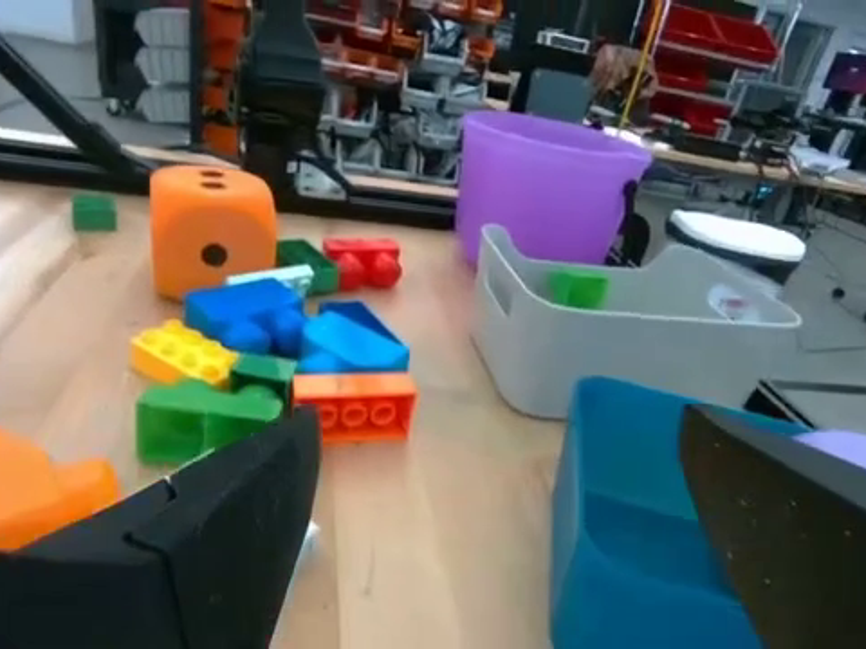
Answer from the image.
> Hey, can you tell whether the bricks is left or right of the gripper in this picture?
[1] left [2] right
1
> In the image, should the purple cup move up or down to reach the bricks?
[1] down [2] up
1
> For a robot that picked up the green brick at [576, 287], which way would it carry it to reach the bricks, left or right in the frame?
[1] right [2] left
2
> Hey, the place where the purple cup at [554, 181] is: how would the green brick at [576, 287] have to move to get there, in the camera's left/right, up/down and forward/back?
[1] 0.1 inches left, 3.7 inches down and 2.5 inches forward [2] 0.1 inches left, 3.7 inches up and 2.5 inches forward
2
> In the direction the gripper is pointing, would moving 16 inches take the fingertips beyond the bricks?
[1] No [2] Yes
2
